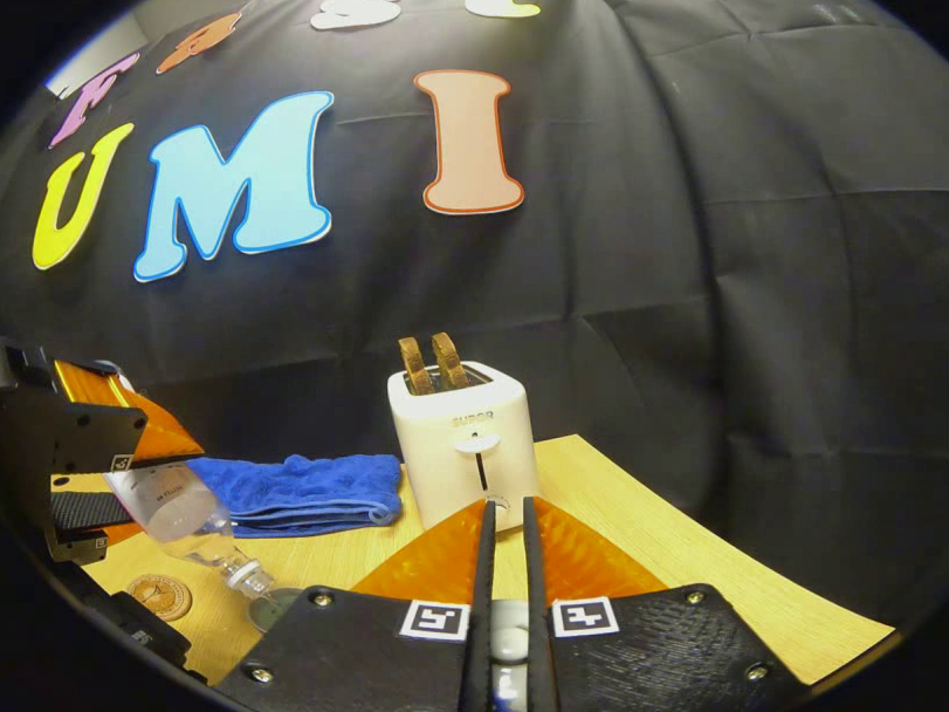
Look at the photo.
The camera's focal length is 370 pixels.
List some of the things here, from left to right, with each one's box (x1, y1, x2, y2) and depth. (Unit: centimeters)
- blue letter M: [133, 91, 333, 282], 41.5 cm
- blue towel: [187, 456, 401, 539], 35.8 cm
- white toaster: [387, 361, 541, 532], 29.9 cm

